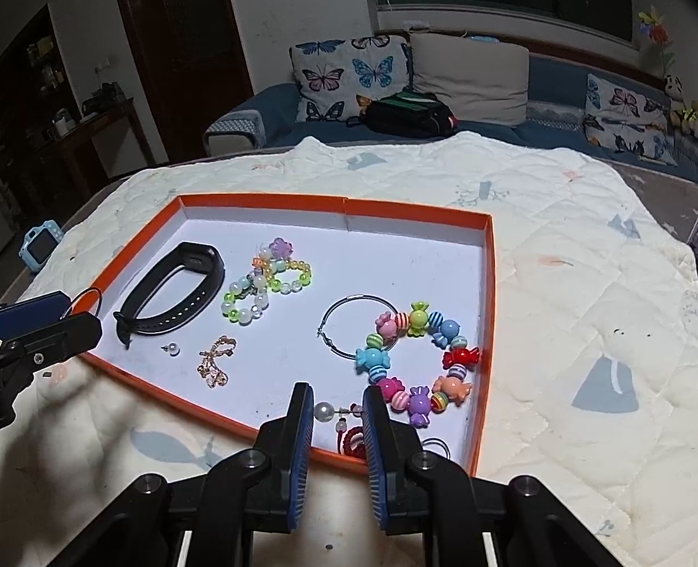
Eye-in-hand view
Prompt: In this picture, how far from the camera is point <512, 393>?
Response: 164 mm

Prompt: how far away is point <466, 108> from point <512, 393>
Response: 1677 mm

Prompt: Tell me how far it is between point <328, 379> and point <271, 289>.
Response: 87 mm

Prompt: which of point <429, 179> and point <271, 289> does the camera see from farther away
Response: point <429, 179>

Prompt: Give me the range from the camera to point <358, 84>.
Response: 1510 mm

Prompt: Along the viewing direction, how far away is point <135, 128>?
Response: 2089 mm

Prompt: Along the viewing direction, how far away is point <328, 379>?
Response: 186 mm

